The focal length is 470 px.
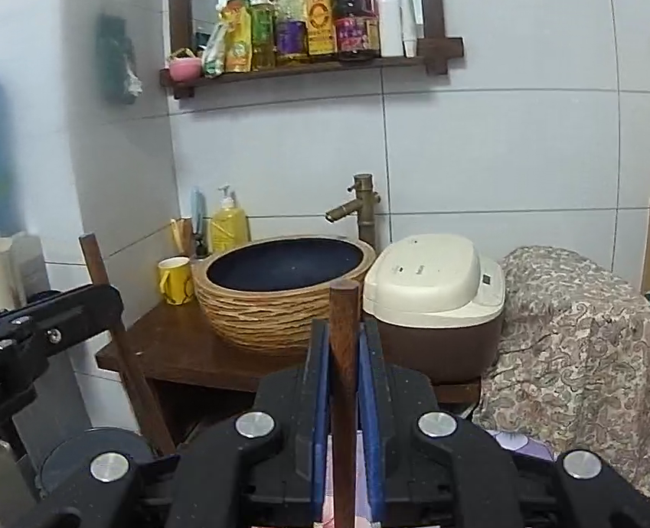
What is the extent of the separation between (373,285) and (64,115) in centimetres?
70.8

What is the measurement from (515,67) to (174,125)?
91.0 cm

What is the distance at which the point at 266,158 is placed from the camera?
1190 millimetres

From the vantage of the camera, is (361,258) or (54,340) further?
(361,258)

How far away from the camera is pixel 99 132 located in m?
0.94

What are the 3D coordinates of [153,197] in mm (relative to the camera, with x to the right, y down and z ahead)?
(-450, -166, 1167)

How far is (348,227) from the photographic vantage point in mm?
1191

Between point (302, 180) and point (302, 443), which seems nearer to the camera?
point (302, 443)

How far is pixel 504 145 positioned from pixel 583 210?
0.870 feet

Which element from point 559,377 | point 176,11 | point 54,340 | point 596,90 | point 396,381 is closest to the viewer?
point 396,381

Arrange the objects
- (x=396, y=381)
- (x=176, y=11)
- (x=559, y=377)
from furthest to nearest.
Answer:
(x=176, y=11) > (x=559, y=377) > (x=396, y=381)

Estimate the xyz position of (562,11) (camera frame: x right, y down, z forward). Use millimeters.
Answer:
(564, -588, 893)

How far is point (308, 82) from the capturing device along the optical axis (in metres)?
1.10

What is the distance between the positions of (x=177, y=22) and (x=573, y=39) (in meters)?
1.02

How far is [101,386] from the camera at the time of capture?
3.491 ft

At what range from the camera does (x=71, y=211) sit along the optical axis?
0.91m

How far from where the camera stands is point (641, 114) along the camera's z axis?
92.5 cm

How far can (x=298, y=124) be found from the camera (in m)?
1.14

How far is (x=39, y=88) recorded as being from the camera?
0.83 meters

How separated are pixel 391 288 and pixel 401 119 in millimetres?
531

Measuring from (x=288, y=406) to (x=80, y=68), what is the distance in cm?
102.2

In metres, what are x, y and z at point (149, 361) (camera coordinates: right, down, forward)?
(-0.359, 0.206, 0.909)

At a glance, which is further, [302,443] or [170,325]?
[170,325]
